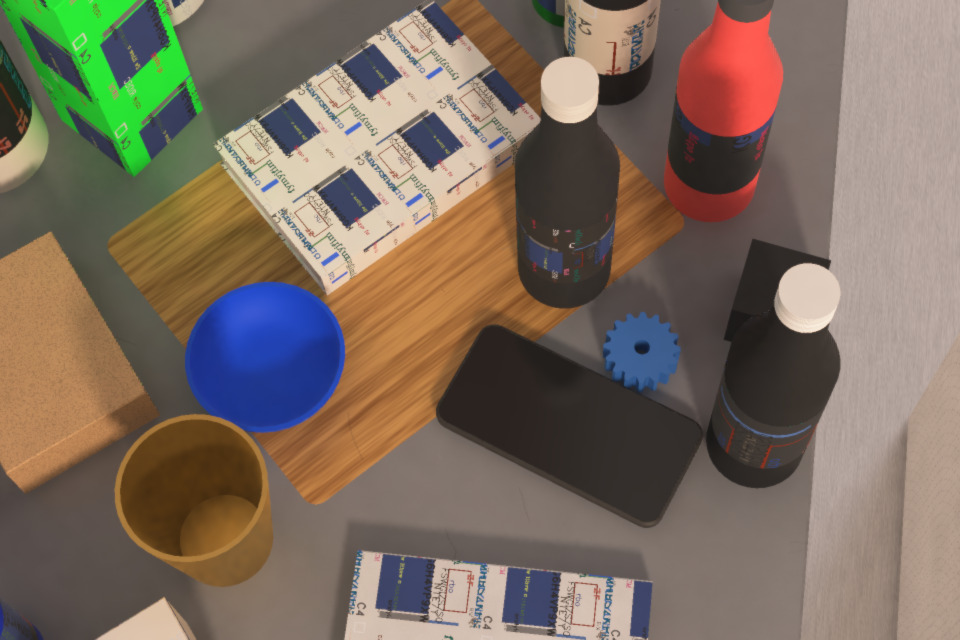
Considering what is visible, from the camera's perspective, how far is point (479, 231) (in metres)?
1.111

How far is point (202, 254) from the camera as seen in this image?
3.646 feet

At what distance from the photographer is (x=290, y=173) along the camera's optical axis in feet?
3.612

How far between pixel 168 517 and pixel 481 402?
20.2cm

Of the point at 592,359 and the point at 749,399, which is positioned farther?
the point at 592,359

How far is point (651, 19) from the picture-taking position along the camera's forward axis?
3.501 feet

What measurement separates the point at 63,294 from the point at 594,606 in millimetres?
377

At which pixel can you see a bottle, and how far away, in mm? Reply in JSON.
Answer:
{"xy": [723, 112], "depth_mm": 979}

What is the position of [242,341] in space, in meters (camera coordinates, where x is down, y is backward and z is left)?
(0.014, -1.082, 0.150)

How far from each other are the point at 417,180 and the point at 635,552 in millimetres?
274

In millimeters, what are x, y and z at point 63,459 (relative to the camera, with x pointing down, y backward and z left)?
(85, -1042, 254)

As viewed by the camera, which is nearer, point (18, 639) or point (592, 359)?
point (18, 639)

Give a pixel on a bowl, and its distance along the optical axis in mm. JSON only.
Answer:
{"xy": [265, 356], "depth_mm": 1078}

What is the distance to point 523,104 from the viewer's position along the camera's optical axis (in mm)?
1115

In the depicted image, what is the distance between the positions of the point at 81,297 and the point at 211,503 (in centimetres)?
15.1

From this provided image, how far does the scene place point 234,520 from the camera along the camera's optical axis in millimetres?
1038

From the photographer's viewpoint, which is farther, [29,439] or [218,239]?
[218,239]

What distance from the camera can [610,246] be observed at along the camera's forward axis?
1043mm

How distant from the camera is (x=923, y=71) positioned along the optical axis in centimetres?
220.5
